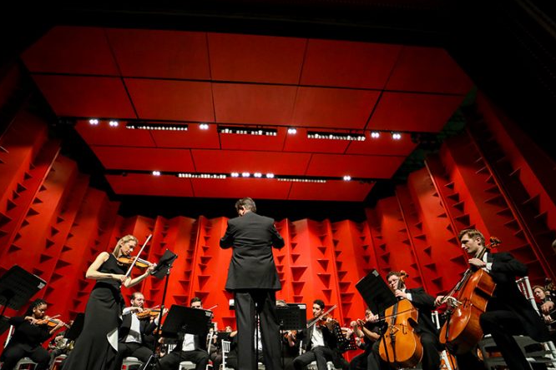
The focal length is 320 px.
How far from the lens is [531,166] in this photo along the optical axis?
521 centimetres

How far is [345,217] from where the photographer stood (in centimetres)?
996

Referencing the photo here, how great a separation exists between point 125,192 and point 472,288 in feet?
27.7

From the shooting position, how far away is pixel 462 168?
6548 millimetres

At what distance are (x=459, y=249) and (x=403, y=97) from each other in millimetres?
3071

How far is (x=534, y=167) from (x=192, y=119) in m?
5.84

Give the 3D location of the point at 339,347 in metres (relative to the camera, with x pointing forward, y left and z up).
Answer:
(5.53, -0.98, -2.65)

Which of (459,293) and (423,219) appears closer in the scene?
(459,293)

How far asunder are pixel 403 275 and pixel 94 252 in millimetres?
7155

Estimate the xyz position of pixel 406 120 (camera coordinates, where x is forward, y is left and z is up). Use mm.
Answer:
(6665, -2593, 1326)

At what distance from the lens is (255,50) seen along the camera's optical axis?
498 centimetres

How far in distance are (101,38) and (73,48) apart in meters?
0.58

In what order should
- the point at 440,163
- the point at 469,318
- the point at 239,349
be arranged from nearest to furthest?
the point at 239,349 → the point at 469,318 → the point at 440,163

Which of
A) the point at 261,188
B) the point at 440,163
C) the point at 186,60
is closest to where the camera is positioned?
the point at 186,60

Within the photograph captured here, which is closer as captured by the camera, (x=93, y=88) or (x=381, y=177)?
(x=93, y=88)

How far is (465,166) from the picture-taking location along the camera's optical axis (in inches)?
259

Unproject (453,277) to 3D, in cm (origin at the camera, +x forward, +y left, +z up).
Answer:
(642, -328, -173)

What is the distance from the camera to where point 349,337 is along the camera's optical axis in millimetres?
6174

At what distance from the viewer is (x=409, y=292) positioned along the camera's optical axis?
167 inches

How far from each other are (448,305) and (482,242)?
29.1 inches

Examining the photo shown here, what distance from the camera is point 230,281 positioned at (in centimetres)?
269

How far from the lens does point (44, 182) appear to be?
258 inches

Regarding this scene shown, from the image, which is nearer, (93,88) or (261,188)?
(93,88)
